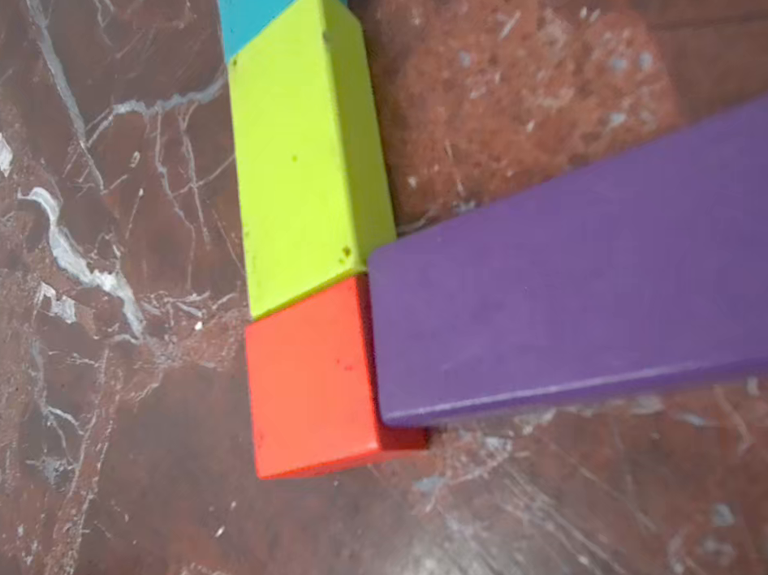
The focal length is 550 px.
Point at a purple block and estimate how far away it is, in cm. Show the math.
Location: (640, 276)
Endpoints: (565, 175), (621, 394)
Apparent size = sqrt((621 - 565)^2 + (394 - 175)^2) = 226 px
Physical size ≈ 2.8 cm
Depth = focal length * physical size / apparent size = 550 * 2.8 / 226 = 6.8 cm
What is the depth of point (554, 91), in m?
0.094
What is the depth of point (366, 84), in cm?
11.5
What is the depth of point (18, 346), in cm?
21.8
